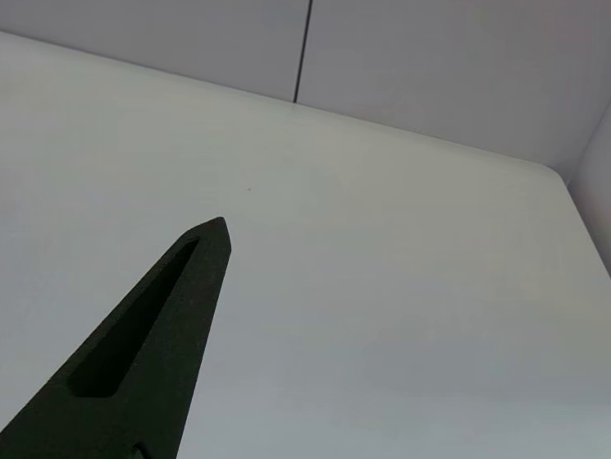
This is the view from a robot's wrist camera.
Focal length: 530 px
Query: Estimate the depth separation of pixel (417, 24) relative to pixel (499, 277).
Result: 137mm
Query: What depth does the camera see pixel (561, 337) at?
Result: 394mm
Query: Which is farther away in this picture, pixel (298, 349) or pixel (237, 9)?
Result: Pixel (237, 9)
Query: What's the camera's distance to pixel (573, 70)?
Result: 580mm
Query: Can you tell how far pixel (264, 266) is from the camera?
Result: 408mm
